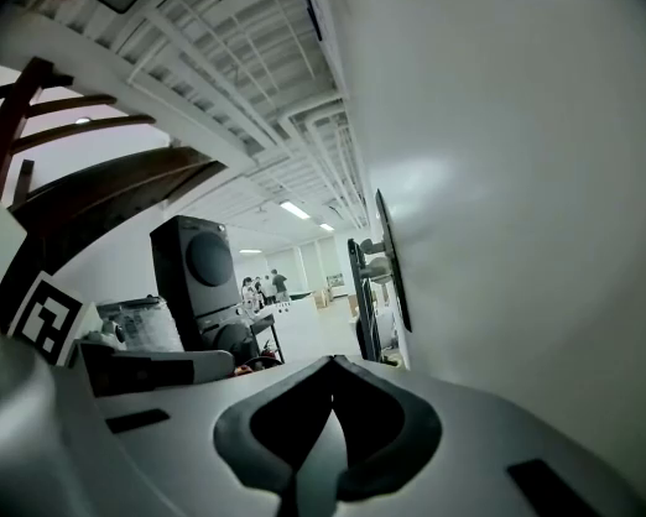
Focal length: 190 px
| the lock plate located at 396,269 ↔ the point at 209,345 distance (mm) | 1499 |
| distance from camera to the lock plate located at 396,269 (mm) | 388 |
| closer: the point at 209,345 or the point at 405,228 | point at 405,228 |
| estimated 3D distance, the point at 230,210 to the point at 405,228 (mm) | 3729 |
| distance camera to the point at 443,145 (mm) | 88 |
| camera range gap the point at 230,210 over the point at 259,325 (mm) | 1188 |
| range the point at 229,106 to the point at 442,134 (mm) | 1650 |
